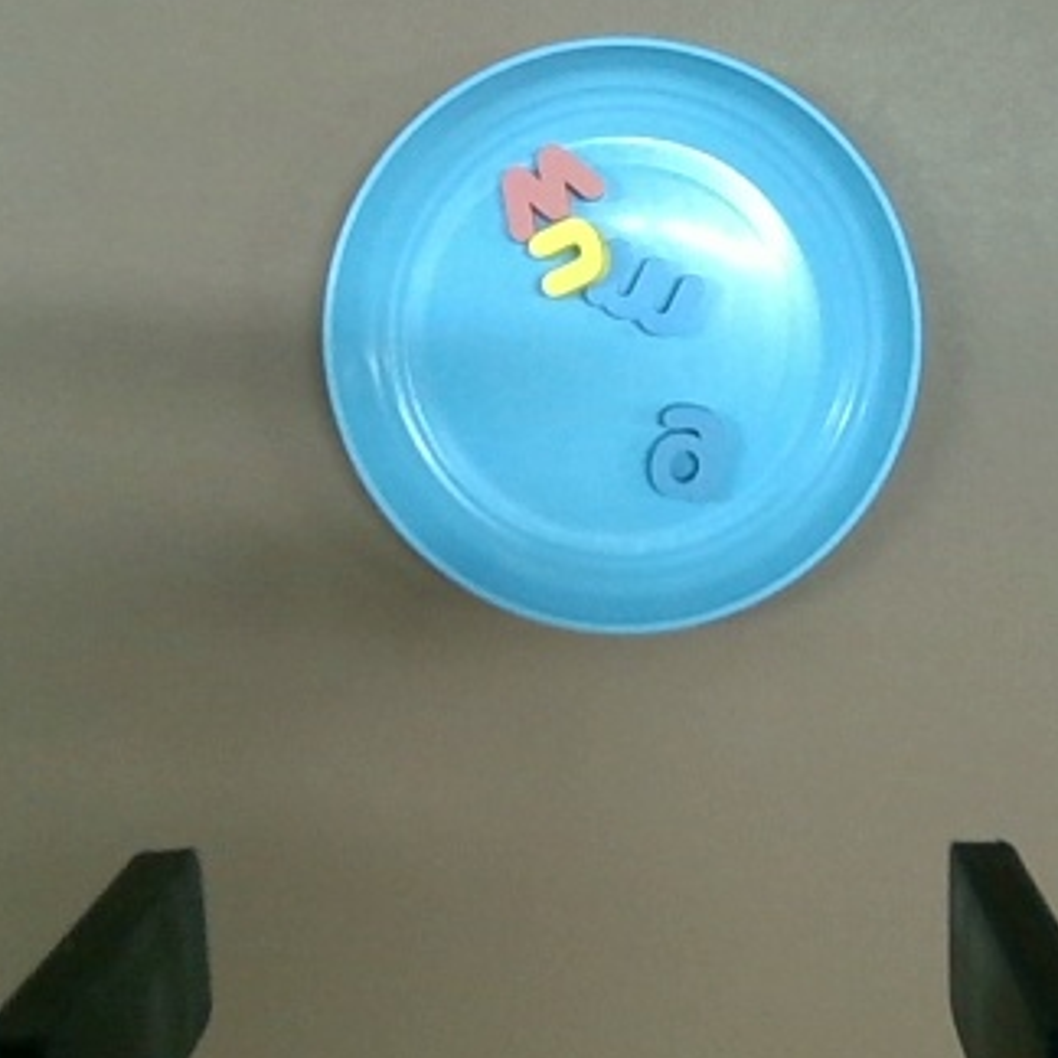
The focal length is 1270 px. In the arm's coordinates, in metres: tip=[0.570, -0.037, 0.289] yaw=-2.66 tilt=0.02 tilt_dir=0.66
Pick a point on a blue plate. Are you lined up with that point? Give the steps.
Blue plate: at (631, 448)
Spot straight below the gripper: (638, 478)
Gap right in the picture ≈ -0.001 m
Gap up in the picture ≈ 0.011 m
Picture right, in the arm's axes = (cos(yaw), sin(yaw)) = (cos(-2.66), sin(-2.66)) = (-0.886, -0.463)
Picture up, in the arm's axes = (-sin(yaw), cos(yaw)) = (0.463, -0.886)
Move = gap right × picture right + gap up × picture up = -0.001 × (-0.886, -0.463) + 0.011 × (0.463, -0.886) = (0.006, -0.009) m
New position = tip + move = (0.570, -0.037) + (0.006, -0.009) = (0.576, -0.046) m
Length of the move = √(0.006² + (-0.009)²) = 0.011 m
Lined up (within 0.02 m)? 0.011 < 0.02, so yes
